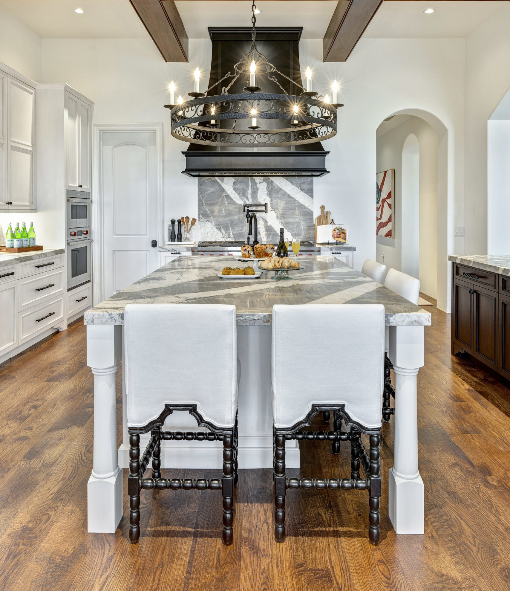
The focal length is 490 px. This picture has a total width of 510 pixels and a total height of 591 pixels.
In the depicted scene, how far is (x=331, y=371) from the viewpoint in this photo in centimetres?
173

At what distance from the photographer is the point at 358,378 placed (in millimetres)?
1730

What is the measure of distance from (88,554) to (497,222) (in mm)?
5223

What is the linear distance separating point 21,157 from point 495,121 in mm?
5013

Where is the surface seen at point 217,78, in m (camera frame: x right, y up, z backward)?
(-0.42, 2.42, -5.52)

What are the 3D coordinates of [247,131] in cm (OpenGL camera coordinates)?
(-5, 113, -341)

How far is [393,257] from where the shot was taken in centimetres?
891

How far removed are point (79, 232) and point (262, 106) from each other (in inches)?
102

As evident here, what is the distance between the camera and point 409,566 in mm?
1668

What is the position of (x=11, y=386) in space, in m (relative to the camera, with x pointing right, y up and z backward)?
(-1.75, -0.65, -3.54)

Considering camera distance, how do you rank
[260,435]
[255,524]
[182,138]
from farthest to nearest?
[182,138] > [260,435] > [255,524]

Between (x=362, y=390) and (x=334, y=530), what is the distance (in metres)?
0.58

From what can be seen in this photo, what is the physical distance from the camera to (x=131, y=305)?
1.71 metres

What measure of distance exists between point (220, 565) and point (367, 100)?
222 inches

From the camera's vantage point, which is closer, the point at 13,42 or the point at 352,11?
the point at 352,11

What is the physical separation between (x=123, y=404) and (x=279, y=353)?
2.71ft

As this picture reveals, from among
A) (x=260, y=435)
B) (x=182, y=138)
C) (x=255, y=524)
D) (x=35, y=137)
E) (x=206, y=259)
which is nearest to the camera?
(x=255, y=524)

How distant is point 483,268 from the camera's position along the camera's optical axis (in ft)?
11.8

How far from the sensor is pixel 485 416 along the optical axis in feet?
9.82

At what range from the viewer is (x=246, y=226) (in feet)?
20.1

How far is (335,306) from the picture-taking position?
1.69 metres

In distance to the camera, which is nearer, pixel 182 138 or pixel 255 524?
pixel 255 524

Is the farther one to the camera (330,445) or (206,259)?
(206,259)
